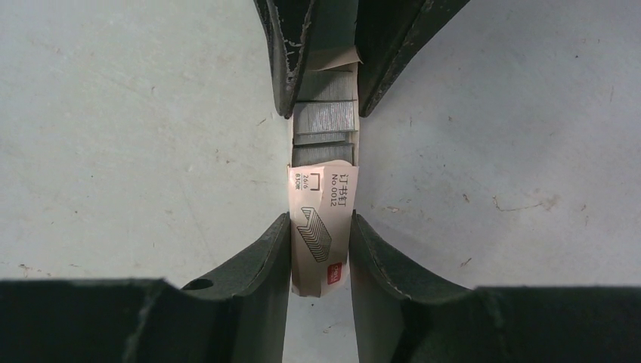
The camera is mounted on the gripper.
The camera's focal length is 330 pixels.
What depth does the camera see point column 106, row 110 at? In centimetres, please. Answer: I'd estimate 12.7 cm.
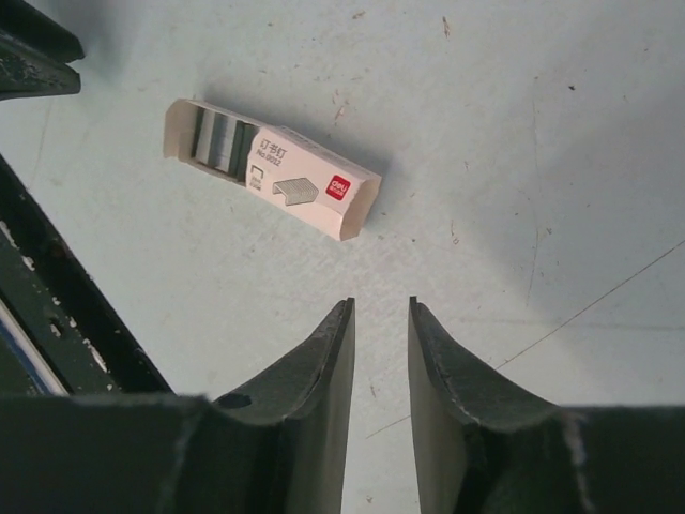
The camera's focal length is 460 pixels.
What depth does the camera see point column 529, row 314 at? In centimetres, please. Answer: I'd estimate 18.4 cm.
